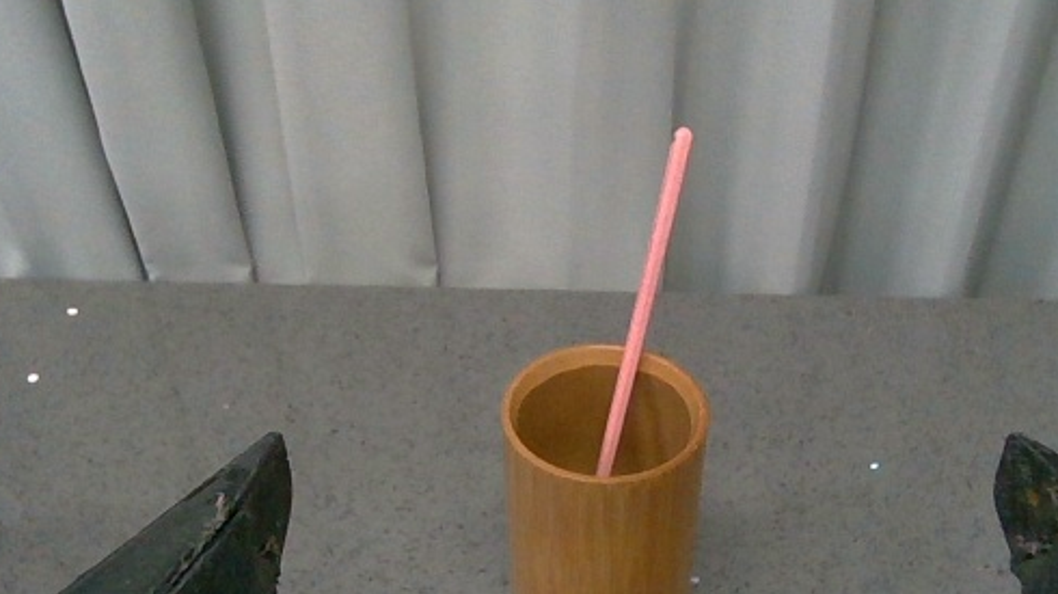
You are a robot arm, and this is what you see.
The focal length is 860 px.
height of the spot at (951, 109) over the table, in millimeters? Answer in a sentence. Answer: Its height is 138 mm.
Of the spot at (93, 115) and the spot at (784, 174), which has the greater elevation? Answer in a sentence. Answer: The spot at (93, 115) is higher.
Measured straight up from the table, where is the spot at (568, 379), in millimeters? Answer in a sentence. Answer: It's 118 mm up.
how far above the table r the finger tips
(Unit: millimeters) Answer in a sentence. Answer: I'd estimate 282 mm.
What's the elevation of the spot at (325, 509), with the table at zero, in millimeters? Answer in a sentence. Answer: Its height is 0 mm.
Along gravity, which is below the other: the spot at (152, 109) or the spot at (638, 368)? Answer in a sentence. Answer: It's the spot at (638, 368).
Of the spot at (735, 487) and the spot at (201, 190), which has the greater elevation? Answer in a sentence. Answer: It's the spot at (201, 190).
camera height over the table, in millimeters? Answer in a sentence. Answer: It's 353 mm up.
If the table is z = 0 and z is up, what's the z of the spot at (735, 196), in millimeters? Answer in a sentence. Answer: Its height is 69 mm.
